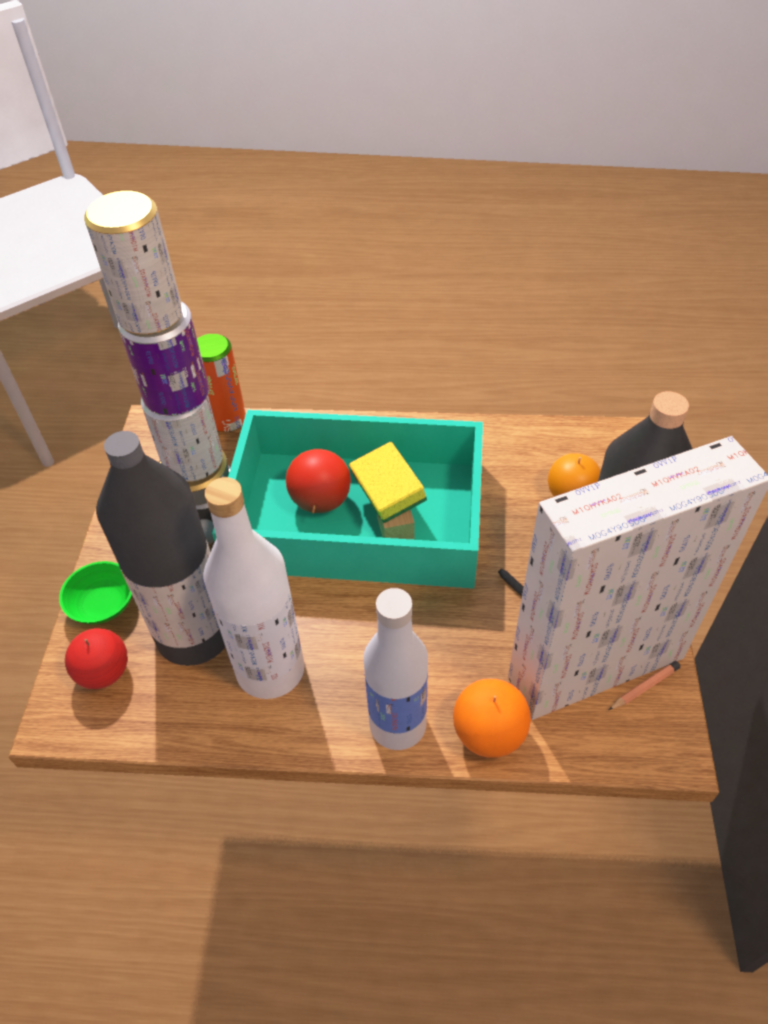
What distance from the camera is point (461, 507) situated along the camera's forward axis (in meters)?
1.078

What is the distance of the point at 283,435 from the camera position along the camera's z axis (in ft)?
3.653

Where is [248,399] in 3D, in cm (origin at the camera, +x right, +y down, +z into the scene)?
(-35.8, -29.7, 226.6)

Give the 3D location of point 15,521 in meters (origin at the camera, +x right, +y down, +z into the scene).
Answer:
(-0.870, 0.022, 2.026)

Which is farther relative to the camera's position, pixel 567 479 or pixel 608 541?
pixel 567 479

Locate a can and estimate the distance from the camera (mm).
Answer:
(222, 382), 1104 mm

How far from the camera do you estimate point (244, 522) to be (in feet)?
2.412

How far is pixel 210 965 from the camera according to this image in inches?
55.88

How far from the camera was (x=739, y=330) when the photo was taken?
238.7cm

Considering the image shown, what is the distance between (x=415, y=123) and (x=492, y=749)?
8.541 feet

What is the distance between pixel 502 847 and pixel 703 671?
502 mm

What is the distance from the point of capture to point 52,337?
2448mm

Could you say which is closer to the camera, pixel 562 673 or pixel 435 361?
pixel 562 673

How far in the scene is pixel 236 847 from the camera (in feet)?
5.047

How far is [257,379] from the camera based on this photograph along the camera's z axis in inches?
91.09

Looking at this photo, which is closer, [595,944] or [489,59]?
[595,944]

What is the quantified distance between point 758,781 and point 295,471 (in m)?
0.891

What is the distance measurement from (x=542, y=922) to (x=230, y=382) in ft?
3.392
